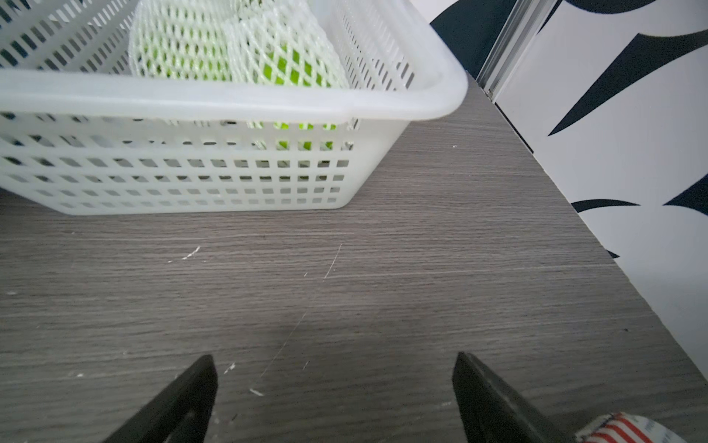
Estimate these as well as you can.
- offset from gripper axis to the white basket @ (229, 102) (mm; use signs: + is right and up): [-39, 85]
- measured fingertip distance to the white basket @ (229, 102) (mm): 98
